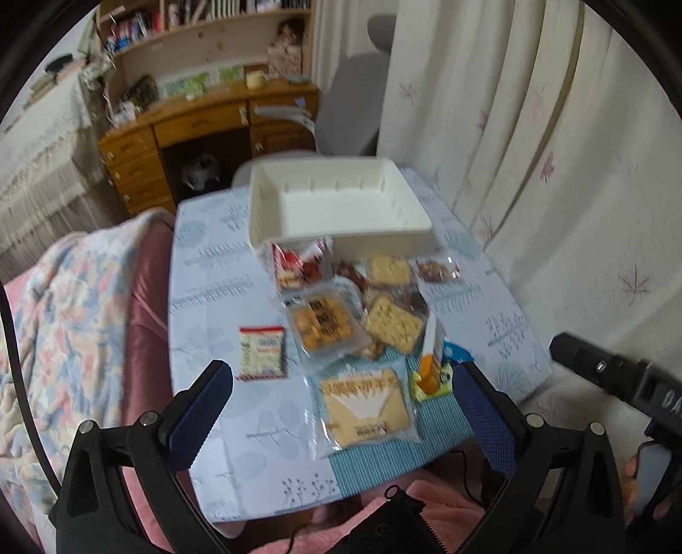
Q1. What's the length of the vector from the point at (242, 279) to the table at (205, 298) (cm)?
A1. 8 centimeters

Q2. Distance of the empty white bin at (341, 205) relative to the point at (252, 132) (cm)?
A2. 85 centimeters

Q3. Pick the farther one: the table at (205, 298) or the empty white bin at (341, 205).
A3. The empty white bin

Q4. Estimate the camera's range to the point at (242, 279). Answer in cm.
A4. 46 centimeters

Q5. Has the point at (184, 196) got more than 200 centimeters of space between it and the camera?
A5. No

